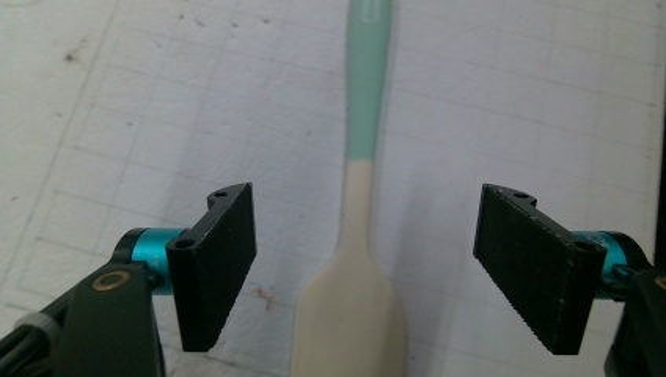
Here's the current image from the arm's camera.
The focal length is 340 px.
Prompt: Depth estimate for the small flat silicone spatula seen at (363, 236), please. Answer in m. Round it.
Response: 0.14 m

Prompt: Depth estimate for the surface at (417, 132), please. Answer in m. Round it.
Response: 0.15 m

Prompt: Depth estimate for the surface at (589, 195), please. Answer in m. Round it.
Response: 0.14 m

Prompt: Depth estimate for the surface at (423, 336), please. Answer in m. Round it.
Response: 0.13 m

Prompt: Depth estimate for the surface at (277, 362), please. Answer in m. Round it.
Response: 0.13 m

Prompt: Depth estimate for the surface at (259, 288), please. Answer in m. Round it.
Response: 0.13 m

